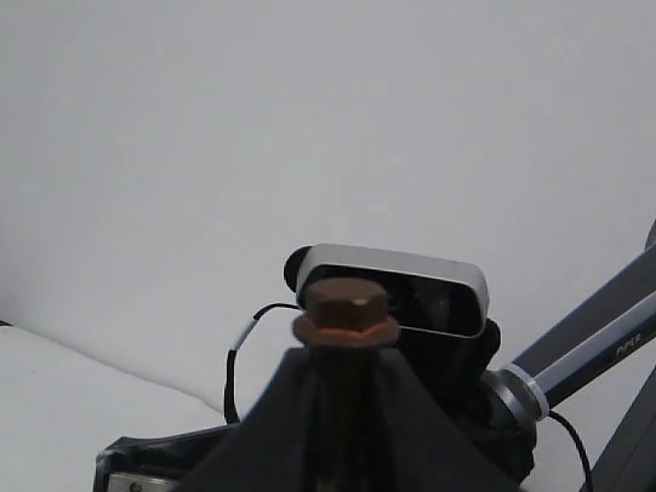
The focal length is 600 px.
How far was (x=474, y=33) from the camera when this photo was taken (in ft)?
1.857

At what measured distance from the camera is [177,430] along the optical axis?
2.364ft

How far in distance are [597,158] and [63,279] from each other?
632 millimetres

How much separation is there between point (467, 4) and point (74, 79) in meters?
0.439

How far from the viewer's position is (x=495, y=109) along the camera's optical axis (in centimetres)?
58.2

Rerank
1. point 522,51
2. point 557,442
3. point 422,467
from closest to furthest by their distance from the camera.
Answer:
1. point 422,467
2. point 522,51
3. point 557,442

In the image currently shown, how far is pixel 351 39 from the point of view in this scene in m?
0.595

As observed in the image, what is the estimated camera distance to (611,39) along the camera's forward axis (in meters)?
0.540

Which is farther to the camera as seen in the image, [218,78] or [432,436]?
[218,78]

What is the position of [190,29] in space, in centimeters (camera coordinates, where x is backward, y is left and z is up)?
(-63.2, 14.5, 23.0)

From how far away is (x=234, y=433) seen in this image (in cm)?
8.5

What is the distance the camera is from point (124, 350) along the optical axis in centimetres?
76.9

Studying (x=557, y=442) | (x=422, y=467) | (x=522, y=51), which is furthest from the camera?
(x=557, y=442)

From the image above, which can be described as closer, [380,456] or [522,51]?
[380,456]

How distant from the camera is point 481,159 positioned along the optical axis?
0.599 meters

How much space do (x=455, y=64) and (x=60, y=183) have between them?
0.480 metres

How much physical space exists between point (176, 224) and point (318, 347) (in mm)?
625

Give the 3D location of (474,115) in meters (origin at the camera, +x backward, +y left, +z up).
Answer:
(-0.588, -0.145, 0.129)

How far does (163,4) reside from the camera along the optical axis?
2.073 feet

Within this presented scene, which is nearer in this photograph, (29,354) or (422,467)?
(422,467)

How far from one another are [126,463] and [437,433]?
0.162 meters

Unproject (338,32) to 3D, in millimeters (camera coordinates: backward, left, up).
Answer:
(-595, -11, 215)

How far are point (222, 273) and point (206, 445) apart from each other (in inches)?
19.41
